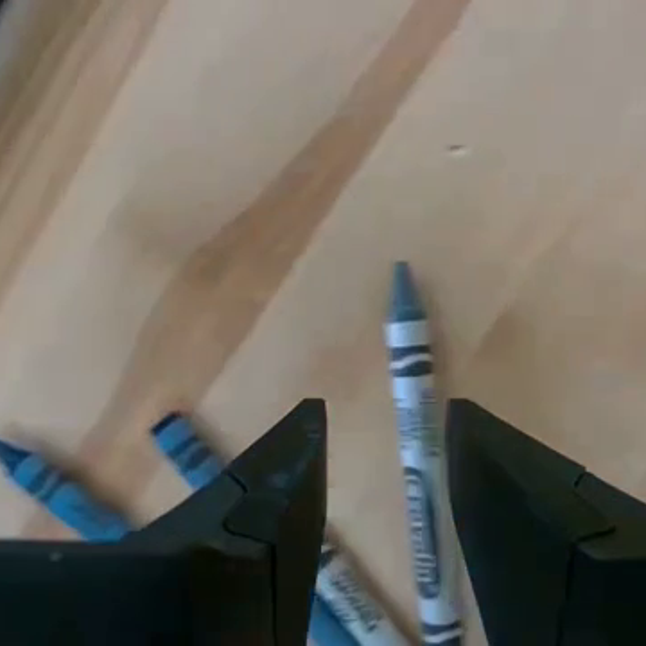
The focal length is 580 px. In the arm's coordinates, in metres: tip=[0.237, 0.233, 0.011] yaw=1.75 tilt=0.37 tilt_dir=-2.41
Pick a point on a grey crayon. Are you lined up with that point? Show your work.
Grey crayon: at (411, 431)
Spot straight below the gripper: (401, 415)
Offset right in the image ~ 0.002 m
Offset up in the image ~ -0.003 m
Image right, in the arm's axes = (cos(yaw), sin(yaw)) = (cos(1.75), sin(1.75)) = (-0.178, 0.984)
Image up, in the arm's axes = (-sin(yaw), cos(yaw)) = (-0.984, -0.178)
Move = offset right * image right + offset up * image up = 0.002 * (-0.178, 0.984) + (-0.003) * (-0.984, -0.178) = (0.003, 0.003) m
New position = tip + move = (0.237, 0.233) + (0.003, 0.003) = (0.240, 0.236) m
Length of the move = sqrt(0.003**2 + 0.003**2) = 0.004 m
Lined up (within 0.02 m)? 0.004 < 0.02, so yes
